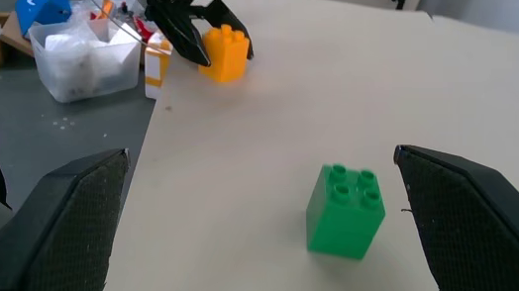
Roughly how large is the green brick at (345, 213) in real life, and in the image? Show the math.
Actual size ≈ 4.6 cm
Opposite edges: (338, 254), (353, 170)
Size in pixels = √((353 - 338)² + (254 - 170)²) = 85 px
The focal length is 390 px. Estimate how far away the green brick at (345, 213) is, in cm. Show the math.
Depth = focal length × actual size / size in pixels = 390 × 4.6 / 85 = 21.1 cm
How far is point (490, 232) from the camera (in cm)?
6.6
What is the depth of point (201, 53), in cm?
33.9
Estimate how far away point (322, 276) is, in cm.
20.3
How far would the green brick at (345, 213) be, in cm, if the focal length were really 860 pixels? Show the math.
Depth = focal length × actual size / size in pixels = 860 × 4.6 / 85 = 46.5 cm
